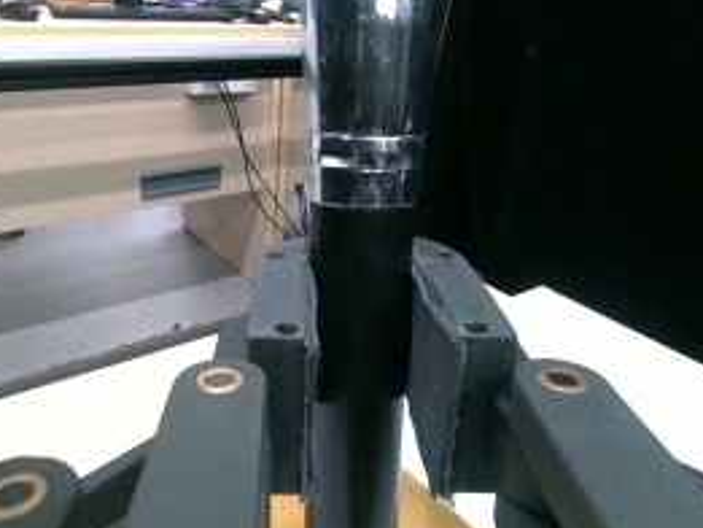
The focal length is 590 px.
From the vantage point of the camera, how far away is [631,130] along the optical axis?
119.9cm

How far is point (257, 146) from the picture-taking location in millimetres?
1493

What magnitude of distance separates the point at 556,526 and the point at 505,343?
0.022m

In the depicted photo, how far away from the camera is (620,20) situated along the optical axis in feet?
3.827

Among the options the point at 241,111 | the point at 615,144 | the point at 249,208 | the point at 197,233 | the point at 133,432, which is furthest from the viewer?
the point at 197,233

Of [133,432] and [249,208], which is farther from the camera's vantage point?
[249,208]

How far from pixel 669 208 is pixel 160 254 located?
1422 millimetres

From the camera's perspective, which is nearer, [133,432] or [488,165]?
[133,432]

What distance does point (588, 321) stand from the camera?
466mm

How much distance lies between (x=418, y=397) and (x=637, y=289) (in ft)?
4.287

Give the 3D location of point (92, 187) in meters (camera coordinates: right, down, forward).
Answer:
(-0.586, -0.174, 1.269)

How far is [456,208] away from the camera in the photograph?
1.618 metres

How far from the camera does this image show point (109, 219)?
2075 mm

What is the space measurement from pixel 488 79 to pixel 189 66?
2.506ft

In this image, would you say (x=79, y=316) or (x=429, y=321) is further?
(x=79, y=316)

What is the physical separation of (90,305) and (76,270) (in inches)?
8.74

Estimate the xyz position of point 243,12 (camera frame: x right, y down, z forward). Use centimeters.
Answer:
(-28.8, -67.1, 152.4)

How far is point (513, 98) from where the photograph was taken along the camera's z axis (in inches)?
54.98

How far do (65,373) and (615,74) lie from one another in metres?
1.339

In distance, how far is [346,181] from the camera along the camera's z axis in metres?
0.092

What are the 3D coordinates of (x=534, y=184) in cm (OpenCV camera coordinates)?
(42.1, -18.6, 140.3)

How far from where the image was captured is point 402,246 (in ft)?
0.316

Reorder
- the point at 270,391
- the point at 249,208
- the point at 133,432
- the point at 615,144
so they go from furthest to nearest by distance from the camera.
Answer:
the point at 249,208 > the point at 615,144 > the point at 133,432 > the point at 270,391
